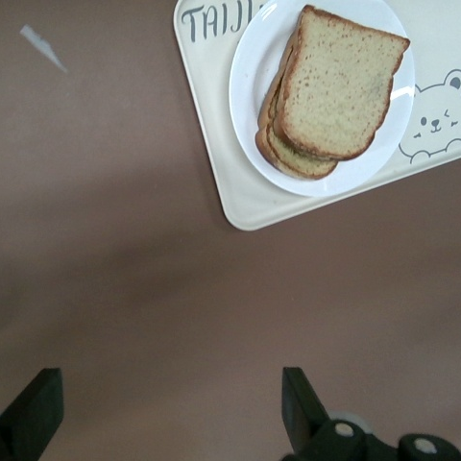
how far do the fingers have to go forward to get to the cream tray seen at (251,206)
Answer:
11.4 in
Gripper needs to face the cream tray seen at (251,206). What's the shift across and up/down?
Answer:
right by 2.9 in, up by 2.8 in
